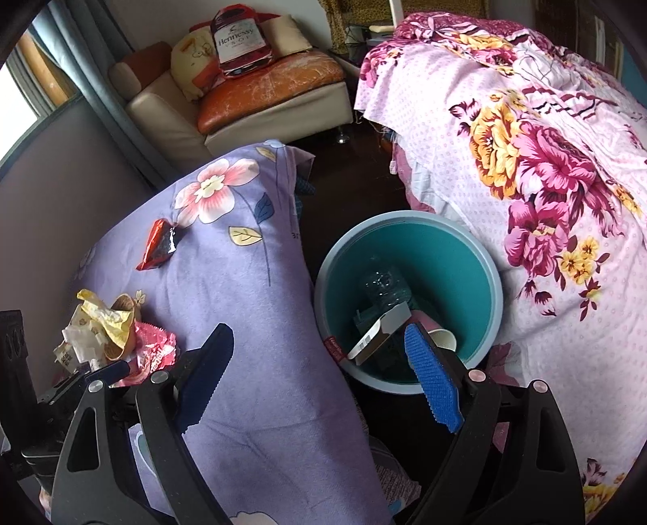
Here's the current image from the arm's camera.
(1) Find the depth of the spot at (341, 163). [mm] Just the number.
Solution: 1082
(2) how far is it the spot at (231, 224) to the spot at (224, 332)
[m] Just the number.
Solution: 0.24
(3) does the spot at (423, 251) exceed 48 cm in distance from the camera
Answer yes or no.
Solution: No.
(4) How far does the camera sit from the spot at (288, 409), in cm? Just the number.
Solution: 20
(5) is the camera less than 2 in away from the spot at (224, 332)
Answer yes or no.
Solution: No.
